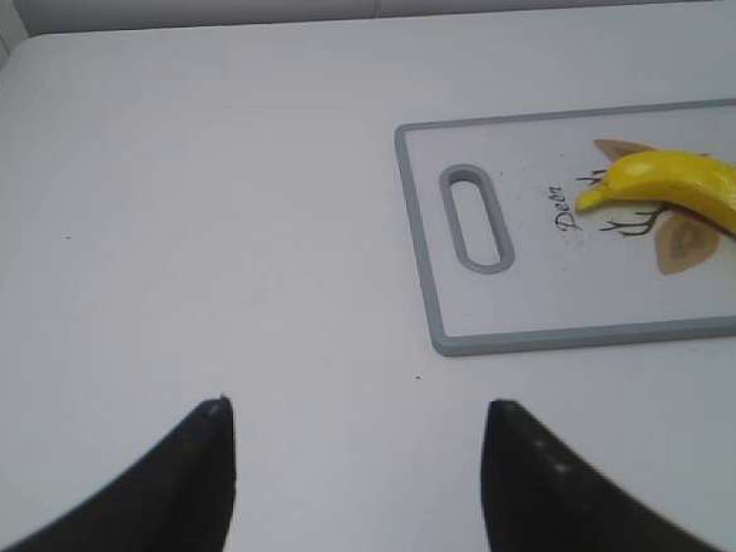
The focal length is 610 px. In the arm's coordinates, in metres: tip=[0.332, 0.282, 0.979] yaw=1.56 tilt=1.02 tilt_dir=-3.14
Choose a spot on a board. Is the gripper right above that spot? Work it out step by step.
Board: at (543, 336)
Where the gripper would land: below the picture
Gap right in the picture ≈ 0.117 m
Gap up in the picture ≈ 0.163 m
Picture right, in the arm's axes = (cos(yaw), sin(yaw)) = (cos(1.56), sin(1.56)) = (0.011, 1.000)
Picture up, in the arm's axes = (-sin(yaw), cos(yaw)) = (-1.000, 0.011)
Move = gap right × picture right + gap up × picture up = 0.117 × (0.011, 1.000) + 0.163 × (-1.000, 0.011) = (-0.162, 0.119) m
New position = tip + move = (0.332, 0.282) + (-0.162, 0.119) = (0.170, 0.401) m
Length of the move = √((-0.162)² + 0.119²) = 0.201 m
Lined up (within 0.02 m)? 0.201 ≥ 0.02, so no
